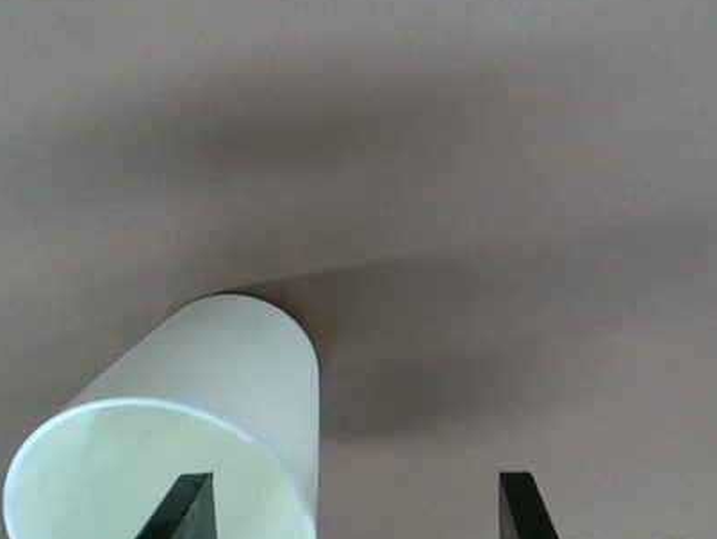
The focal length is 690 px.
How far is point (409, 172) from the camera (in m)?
0.22
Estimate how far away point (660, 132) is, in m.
0.21
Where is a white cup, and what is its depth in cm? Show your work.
Location: (213, 395)
Edges: (10, 466), (316, 473)
Size in pixels = sqrt((316 - 10)^2 + (473 - 466)^2) = 306 px
Real size ≈ 7.5 cm
Distance from the camera = focal length * real size / size in pixels = 690 * 7.5 / 306 = 16.9 cm
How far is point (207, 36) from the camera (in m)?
0.20
